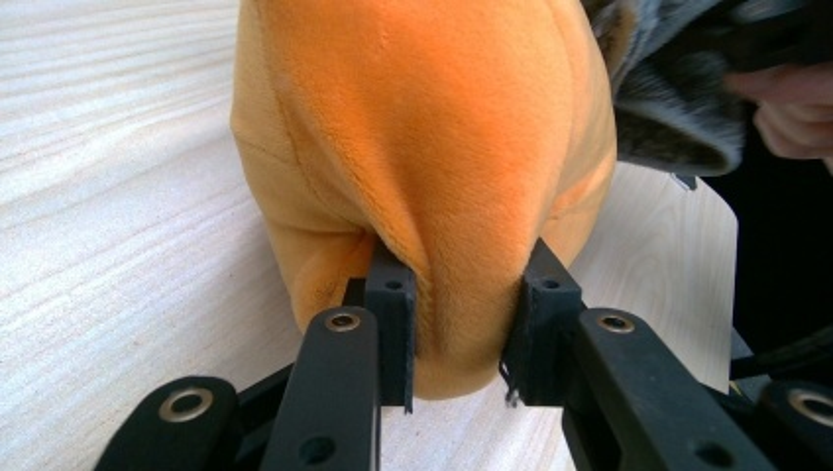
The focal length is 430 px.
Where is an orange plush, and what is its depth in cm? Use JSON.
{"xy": [423, 112], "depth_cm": 7.1}
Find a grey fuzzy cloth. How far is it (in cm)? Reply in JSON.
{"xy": [678, 112], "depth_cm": 15.3}
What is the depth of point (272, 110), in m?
0.078
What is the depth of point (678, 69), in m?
0.148
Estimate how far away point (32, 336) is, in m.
0.110
